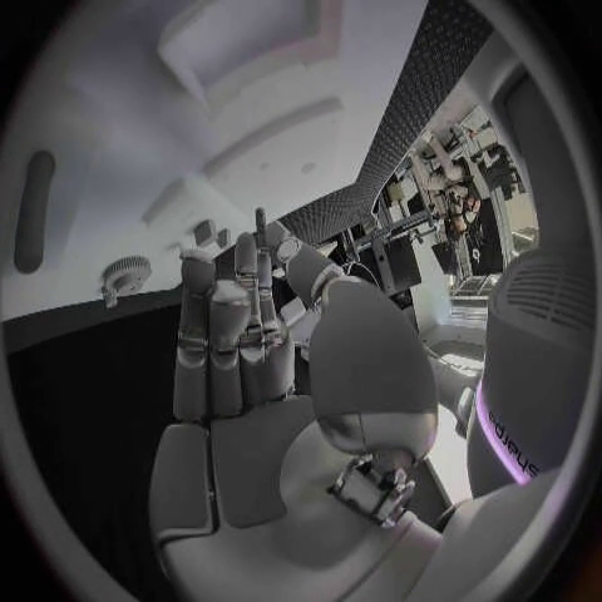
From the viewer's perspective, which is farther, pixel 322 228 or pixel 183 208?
pixel 322 228

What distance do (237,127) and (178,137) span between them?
1.47 inches

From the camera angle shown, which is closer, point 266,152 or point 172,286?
point 266,152

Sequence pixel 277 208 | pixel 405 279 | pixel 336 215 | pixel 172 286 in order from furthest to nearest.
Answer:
1. pixel 405 279
2. pixel 336 215
3. pixel 172 286
4. pixel 277 208

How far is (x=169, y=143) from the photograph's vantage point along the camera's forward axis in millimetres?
65

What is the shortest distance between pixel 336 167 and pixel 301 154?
68 mm

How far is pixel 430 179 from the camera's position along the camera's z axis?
1656 millimetres

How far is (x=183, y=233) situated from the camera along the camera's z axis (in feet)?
0.509

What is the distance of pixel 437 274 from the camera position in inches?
104.90

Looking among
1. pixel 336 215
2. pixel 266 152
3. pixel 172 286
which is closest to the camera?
pixel 266 152

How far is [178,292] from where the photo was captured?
14.12 inches

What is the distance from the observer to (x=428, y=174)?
66.76 inches

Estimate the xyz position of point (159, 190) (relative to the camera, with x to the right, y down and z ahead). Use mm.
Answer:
(-100, -65, 89)

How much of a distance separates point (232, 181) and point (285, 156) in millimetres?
48

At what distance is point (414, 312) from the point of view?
3.028 metres

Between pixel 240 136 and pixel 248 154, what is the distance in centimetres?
1.6

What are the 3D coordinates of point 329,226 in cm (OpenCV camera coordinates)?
(9.2, -16.7, 45.2)

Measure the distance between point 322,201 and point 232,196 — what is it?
0.572ft

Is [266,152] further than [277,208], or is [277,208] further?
[277,208]

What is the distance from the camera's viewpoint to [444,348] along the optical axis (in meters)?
2.388

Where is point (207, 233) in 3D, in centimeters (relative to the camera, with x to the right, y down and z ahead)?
(-8.9, -5.4, 15.1)

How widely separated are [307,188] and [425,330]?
397.5 cm

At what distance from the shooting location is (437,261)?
2612mm
